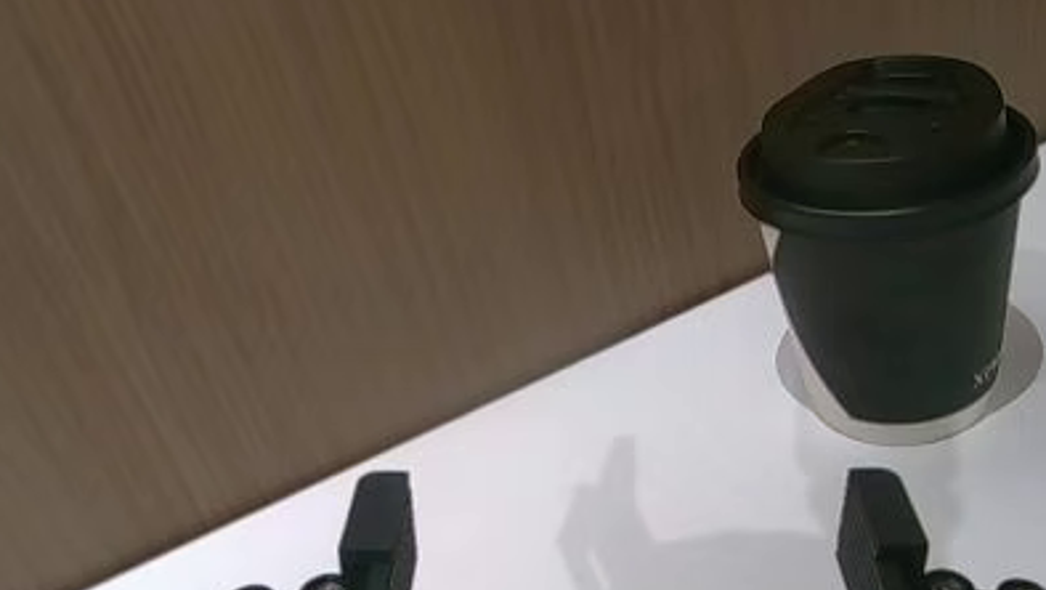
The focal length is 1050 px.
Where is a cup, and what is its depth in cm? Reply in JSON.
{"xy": [890, 245], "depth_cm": 29.4}
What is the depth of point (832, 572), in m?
0.31
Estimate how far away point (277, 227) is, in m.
0.36
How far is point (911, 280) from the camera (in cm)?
30.2
